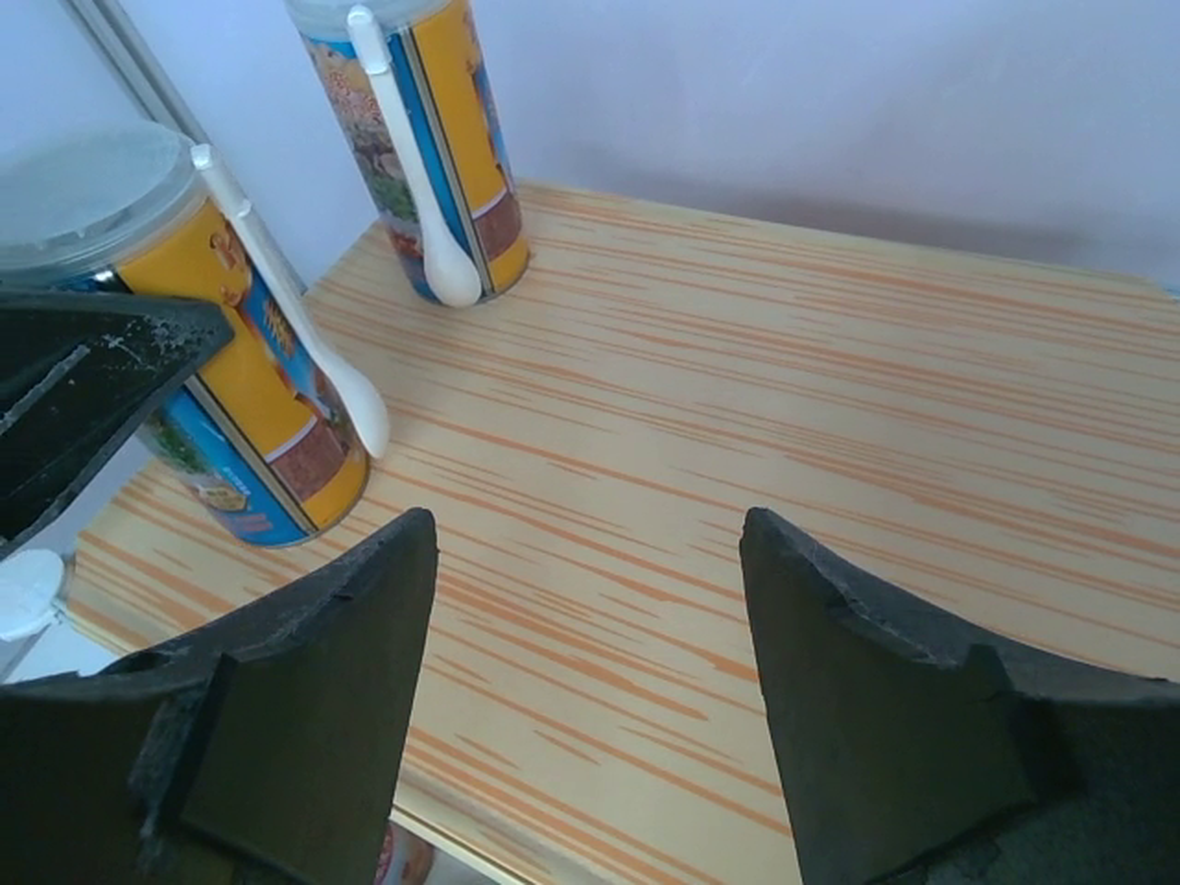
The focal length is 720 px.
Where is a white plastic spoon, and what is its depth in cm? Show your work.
Pixel: (362, 401)
Endpoints: (202, 144), (386, 444)
Apparent size = √((386 - 202)² + (444 - 144)²) = 352 px
True size ≈ 12.7 cm
Depth = focal length × true size / apparent size = 720 × 12.7 / 352 = 26.0 cm
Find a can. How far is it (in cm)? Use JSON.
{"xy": [107, 211], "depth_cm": 18.3}
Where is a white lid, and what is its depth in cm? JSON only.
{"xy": [30, 572], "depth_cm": 28.5}
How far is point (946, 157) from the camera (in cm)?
46.7
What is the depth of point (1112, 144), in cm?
42.4
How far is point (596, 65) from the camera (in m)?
0.507
